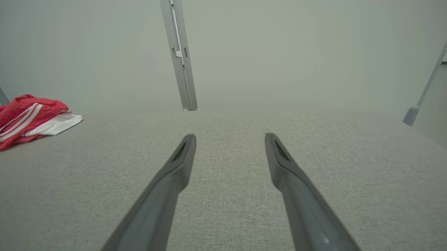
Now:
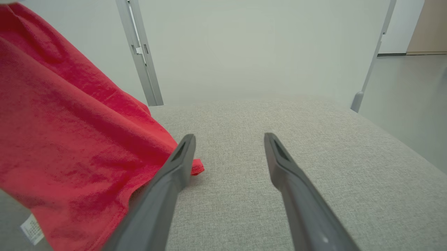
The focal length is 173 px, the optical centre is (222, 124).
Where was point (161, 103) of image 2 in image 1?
[195, 108]
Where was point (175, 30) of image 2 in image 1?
[215, 34]
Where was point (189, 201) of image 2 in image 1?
[240, 231]
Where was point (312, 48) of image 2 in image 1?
[363, 55]
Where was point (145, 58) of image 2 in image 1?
[184, 61]
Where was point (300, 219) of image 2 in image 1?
on the gripper
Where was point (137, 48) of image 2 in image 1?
[177, 51]
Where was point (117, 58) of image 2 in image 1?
[157, 60]
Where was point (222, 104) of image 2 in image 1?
[265, 114]
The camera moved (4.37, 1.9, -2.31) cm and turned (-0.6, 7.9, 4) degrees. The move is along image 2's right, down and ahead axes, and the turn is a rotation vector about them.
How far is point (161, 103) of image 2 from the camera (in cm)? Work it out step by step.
Same point in image 1: (195, 108)
Lens distortion: small
Corrected for the turn = (195, 108) rotated by (0.6, -7.9, -4) degrees = (169, 108)
Parallax in x = 169 - 161 = 8 px, too small to triangulate
Depth by eye ≈ 81.0 cm
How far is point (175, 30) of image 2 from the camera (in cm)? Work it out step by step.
Same point in image 1: (215, 34)
Lens distortion: small
Corrected for the turn = (215, 34) rotated by (0.6, -7.9, -4) degrees = (184, 32)
Parallax in x = 184 - 175 = 9 px, too small to triangulate
Depth by eye ≈ 66.0 cm
